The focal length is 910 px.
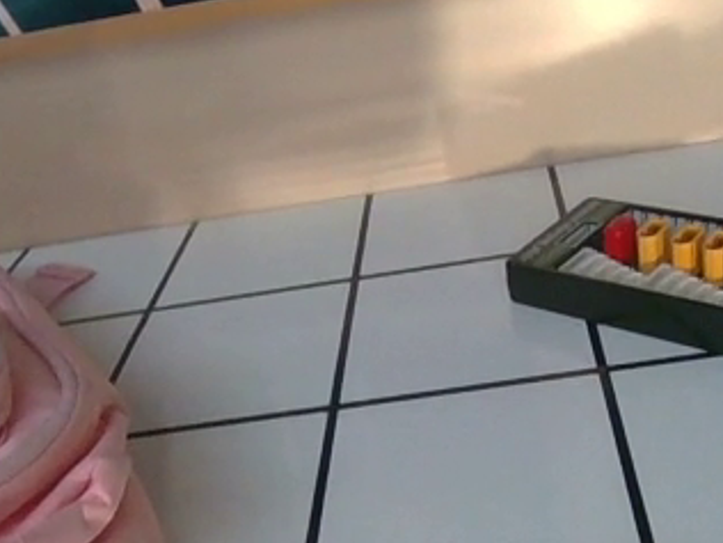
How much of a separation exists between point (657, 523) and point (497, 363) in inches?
4.09

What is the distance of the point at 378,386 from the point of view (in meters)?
0.34

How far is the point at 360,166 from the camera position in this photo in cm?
50.3

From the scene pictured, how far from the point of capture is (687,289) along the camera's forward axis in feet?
1.05

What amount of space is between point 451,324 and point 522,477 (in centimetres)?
10.2

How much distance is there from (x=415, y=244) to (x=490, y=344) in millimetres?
104

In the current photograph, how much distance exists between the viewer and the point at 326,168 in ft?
1.66

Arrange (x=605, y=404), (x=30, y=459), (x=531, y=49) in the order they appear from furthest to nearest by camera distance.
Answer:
(x=531, y=49)
(x=605, y=404)
(x=30, y=459)

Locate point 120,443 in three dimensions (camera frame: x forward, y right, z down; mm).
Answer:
(253, -66, 47)

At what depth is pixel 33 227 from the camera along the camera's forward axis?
1.763ft

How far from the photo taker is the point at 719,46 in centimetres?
45.6

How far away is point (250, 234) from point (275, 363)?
134 mm

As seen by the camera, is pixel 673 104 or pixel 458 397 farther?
pixel 673 104

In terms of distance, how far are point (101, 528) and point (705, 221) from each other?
263 mm

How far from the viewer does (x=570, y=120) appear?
0.48 m

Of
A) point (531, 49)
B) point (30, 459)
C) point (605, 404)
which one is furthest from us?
point (531, 49)

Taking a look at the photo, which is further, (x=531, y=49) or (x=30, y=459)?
(x=531, y=49)

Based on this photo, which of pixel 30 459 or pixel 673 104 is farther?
pixel 673 104

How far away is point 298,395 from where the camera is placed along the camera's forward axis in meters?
0.35

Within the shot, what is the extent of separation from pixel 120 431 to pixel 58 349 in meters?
0.05

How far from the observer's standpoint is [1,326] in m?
0.30

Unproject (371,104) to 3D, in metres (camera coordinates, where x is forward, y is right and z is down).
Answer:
(0.487, 0.007, -0.086)

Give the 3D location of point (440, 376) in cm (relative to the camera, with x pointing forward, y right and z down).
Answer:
(33.7, 3.0, 3.9)
